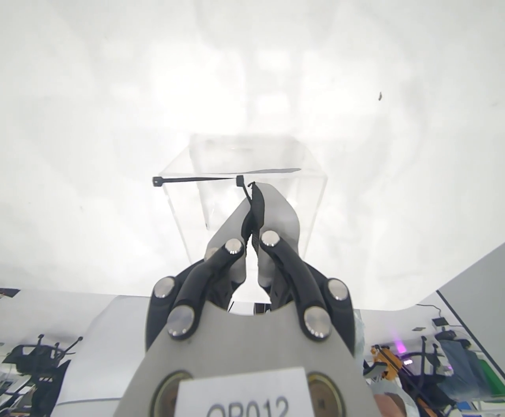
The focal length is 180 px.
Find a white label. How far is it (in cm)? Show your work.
Location: (279, 393)
Edge pixels: (178, 392), (309, 392)
Size in the image = 309 − 178 = 131 px
Real size ≈ 3.3 cm
Distance = focal length × real size / size in the image = 180 × 3.3 / 131 = 4.5 cm
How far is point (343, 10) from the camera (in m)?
0.083
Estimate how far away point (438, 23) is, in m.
0.085
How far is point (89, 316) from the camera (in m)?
2.180
